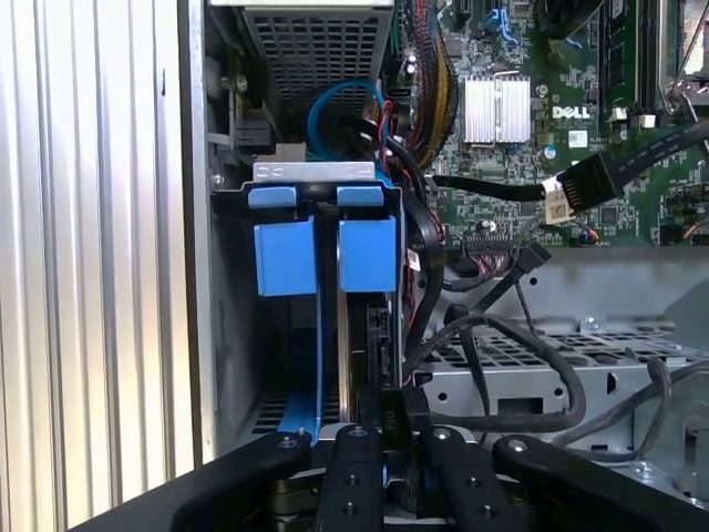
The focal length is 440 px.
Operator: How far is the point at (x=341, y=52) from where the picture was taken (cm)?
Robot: The estimated depth of the point at (x=341, y=52) from the camera is 17.8 cm.
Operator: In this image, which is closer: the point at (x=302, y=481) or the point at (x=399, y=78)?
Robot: Looking at the point at (x=302, y=481) and the point at (x=399, y=78), the camera sits closer to the point at (x=302, y=481).
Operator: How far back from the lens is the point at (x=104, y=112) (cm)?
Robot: Along the camera's viewing axis, the point at (x=104, y=112) is 30.2 cm out.
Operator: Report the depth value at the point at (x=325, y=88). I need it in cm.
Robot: The distance from the camera to the point at (x=325, y=88) is 21.6 cm.
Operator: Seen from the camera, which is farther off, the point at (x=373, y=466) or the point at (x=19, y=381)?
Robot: Of the point at (x=373, y=466) and the point at (x=19, y=381), the one with the larger depth is the point at (x=19, y=381).
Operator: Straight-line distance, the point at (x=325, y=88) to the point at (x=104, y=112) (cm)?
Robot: The Euclidean distance from the point at (x=325, y=88) to the point at (x=104, y=112) measures 18.2 cm.
